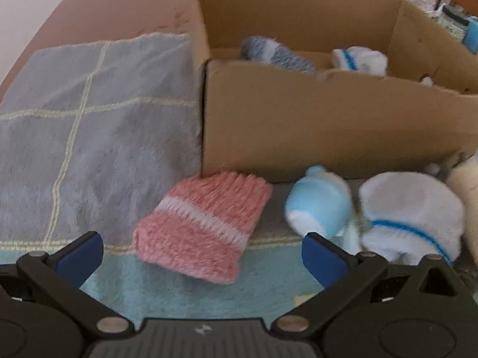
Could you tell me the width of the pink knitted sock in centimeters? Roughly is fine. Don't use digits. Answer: Six centimetres.
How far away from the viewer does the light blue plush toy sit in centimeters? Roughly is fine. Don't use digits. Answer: Eighteen centimetres.
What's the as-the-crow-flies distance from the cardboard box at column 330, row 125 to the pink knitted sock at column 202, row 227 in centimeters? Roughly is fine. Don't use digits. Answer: Ten centimetres.
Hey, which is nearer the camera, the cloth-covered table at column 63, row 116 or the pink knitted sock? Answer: The pink knitted sock.
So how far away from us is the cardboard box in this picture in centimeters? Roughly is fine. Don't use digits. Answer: Eighteen centimetres.
